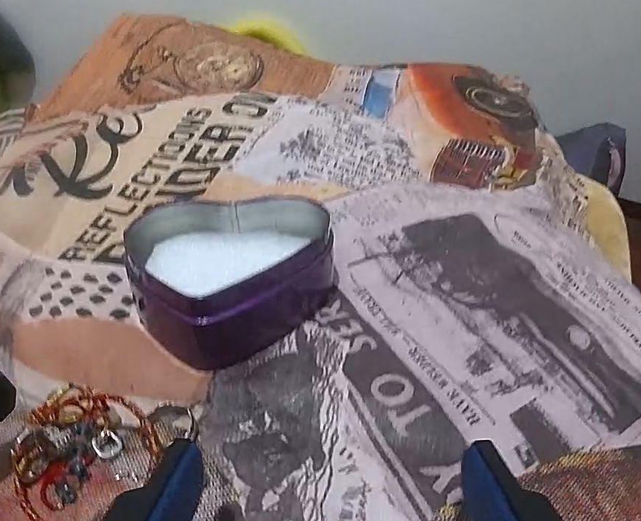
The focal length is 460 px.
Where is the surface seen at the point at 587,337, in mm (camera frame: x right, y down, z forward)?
(130, 33, 195)

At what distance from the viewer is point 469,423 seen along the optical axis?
0.149 m

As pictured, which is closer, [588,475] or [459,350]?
[588,475]

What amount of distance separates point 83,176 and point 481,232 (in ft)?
0.976

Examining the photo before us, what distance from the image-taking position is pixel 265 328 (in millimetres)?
183

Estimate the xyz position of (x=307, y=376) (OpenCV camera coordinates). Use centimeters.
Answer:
(-0.5, 4.4, 17.2)

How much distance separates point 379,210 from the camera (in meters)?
0.289

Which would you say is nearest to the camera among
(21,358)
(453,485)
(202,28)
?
(453,485)

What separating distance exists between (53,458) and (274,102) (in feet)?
1.218

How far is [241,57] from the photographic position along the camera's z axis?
64.5 cm

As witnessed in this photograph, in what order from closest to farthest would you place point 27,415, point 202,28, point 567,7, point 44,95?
point 27,415 → point 202,28 → point 567,7 → point 44,95

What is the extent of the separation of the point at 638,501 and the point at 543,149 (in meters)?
0.566

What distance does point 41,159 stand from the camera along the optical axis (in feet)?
1.066

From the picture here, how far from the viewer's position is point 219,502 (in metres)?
0.133

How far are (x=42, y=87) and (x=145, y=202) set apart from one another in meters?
1.647

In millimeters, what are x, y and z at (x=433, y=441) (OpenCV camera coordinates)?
(39, 61, 144)

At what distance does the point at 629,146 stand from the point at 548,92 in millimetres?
400

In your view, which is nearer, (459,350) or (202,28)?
(459,350)

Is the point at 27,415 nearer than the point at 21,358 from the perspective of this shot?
Yes

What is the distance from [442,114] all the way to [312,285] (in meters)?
0.514

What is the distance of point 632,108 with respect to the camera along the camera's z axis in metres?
1.303

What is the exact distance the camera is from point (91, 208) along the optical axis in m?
0.299

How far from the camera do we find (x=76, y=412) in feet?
0.505
